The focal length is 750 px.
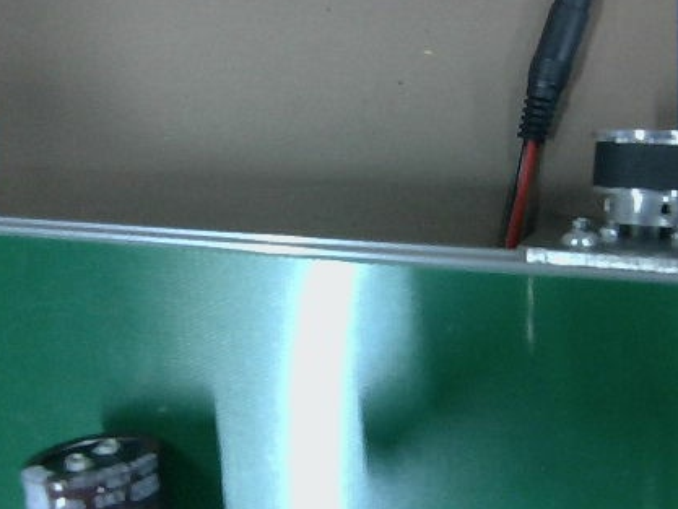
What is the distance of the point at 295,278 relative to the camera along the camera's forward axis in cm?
17.2

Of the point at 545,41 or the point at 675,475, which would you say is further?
the point at 545,41

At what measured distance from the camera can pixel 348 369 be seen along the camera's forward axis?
0.557 ft

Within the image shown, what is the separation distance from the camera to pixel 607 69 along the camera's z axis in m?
0.205

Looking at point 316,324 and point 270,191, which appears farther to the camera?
point 270,191

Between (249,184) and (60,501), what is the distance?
0.114m

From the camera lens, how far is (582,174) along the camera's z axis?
210 mm

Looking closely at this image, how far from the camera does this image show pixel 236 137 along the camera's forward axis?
0.248 meters

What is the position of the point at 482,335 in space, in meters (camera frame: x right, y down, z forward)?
(0.030, 0.017, 0.158)

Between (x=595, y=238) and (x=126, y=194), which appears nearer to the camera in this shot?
(x=595, y=238)

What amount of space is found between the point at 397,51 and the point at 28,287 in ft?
0.399

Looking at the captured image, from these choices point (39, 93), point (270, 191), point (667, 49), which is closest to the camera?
point (667, 49)

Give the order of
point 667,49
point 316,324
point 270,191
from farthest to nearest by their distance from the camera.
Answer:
point 270,191, point 667,49, point 316,324

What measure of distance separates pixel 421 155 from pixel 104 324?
0.333ft

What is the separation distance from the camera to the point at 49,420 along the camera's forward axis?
0.666 ft

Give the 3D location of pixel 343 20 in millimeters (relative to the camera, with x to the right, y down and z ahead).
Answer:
(2, -71, 231)

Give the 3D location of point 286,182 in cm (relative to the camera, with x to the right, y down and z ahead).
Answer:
(-1.6, -2.3, 24.4)

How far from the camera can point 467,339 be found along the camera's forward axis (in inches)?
6.25

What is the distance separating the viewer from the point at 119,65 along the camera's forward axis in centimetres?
26.1

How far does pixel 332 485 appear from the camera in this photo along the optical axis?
17.5cm

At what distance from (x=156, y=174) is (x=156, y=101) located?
0.079 ft

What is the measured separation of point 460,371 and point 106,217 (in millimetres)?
157

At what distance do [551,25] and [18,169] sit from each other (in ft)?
0.629
